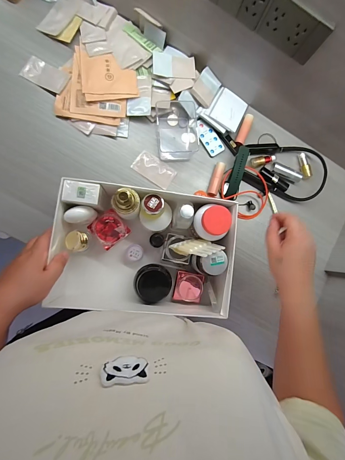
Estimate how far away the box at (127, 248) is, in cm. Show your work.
Edge pixels: (50, 242), (234, 261)
Actual size parallel to the image plane ~ 33.9 cm
Apparent size = sqrt((234 - 50)**2 + (261 - 242)**2) = 185 px
Focal length ~ 260 px
Depth = focal length * actual size / apparent size = 260 * 33.9 / 185 = 47.6 cm
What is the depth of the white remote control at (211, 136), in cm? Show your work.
Edge pixels: (197, 121), (219, 154)
Actual size parallel to the image plane ~ 8.8 cm
Apparent size = sqrt((219 - 197)**2 + (154 - 121)**2) = 40 px
Depth = focal length * actual size / apparent size = 260 * 8.8 / 40 = 57.2 cm
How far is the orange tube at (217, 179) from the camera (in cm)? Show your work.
Edge pixels: (222, 162), (211, 196)
Actual size parallel to the image plane ~ 8.0 cm
Apparent size = sqrt((222 - 211)**2 + (196 - 162)**2) = 36 px
Depth = focal length * actual size / apparent size = 260 * 8.0 / 36 = 57.8 cm
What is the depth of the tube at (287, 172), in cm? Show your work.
Edge pixels: (272, 164), (301, 180)
Actual size parallel to the image plane ~ 7.5 cm
Apparent size = sqrt((301 - 272)**2 + (180 - 164)**2) = 33 px
Depth = focal length * actual size / apparent size = 260 * 7.5 / 33 = 59.1 cm
